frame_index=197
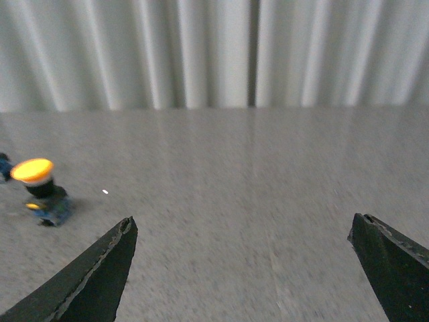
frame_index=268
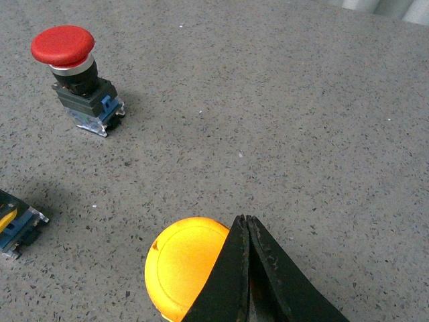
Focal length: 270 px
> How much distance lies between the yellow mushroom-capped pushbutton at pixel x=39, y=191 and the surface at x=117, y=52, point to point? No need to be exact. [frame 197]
18 inches
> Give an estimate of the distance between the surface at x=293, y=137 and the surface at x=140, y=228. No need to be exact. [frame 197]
13 inches
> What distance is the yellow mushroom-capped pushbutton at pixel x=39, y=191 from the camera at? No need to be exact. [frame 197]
12 inches
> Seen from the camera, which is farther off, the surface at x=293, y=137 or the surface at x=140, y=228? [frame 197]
the surface at x=293, y=137
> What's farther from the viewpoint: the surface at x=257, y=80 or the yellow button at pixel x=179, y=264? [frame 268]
the surface at x=257, y=80
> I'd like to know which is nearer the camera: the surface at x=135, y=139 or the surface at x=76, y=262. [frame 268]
the surface at x=76, y=262
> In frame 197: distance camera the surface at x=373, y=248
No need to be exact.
3 inches
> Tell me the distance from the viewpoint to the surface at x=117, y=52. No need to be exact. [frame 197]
25 inches
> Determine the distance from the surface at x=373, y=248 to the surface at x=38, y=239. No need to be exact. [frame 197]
13 inches
